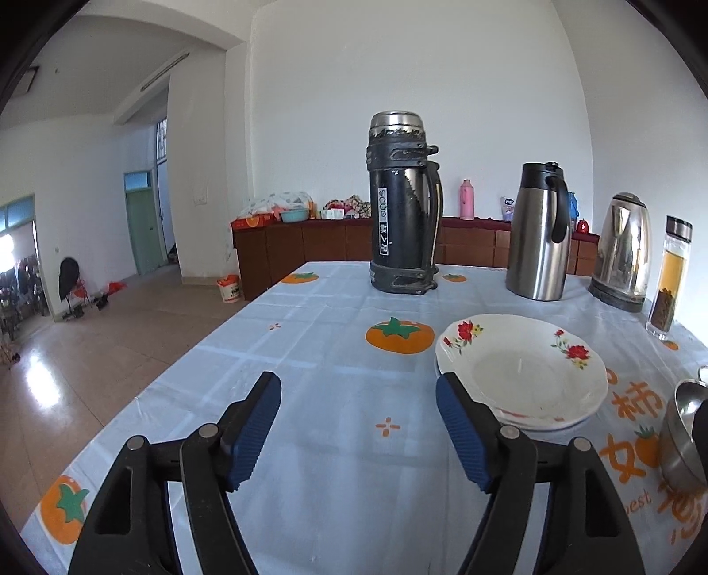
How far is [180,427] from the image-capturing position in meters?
0.199

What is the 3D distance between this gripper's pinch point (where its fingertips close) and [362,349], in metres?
0.194

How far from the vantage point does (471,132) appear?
1.927 meters

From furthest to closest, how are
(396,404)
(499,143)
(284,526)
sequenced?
(499,143)
(396,404)
(284,526)

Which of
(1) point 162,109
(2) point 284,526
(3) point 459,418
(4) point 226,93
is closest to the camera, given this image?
(3) point 459,418

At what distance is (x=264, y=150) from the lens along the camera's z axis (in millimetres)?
2484

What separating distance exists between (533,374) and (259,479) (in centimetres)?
26.6

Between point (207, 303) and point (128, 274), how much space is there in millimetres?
3351

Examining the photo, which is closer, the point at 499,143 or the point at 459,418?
the point at 459,418

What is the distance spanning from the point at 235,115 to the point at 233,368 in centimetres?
327.2

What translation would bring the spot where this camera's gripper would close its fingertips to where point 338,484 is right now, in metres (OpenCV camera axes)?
(-0.012, 0.090, 0.029)

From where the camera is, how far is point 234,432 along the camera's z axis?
0.072 m

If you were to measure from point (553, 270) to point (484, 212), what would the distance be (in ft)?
6.882

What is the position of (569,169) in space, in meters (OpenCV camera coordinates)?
(2.023, -1.288, 1.746)

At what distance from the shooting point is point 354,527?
0.417 feet

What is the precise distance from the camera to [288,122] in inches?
90.45

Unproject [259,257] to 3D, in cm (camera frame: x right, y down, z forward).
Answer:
(-93.5, -45.3, 248.5)

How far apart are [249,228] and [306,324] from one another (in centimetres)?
230.3

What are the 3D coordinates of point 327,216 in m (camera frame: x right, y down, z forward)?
(-0.268, -0.790, 2.357)

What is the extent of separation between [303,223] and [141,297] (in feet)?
9.351

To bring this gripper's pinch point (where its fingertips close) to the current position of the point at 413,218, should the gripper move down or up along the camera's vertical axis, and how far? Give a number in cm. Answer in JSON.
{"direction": "up", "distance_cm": 18.0}

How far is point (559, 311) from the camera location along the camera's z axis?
14.95 inches

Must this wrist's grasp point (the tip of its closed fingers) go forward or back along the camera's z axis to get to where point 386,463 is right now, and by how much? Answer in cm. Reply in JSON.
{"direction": "forward", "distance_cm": 4.4}

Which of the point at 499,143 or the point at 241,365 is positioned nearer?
the point at 241,365

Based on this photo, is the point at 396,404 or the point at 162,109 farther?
the point at 162,109

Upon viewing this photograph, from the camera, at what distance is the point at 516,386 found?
8.65 inches

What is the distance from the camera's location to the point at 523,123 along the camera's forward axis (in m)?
1.729
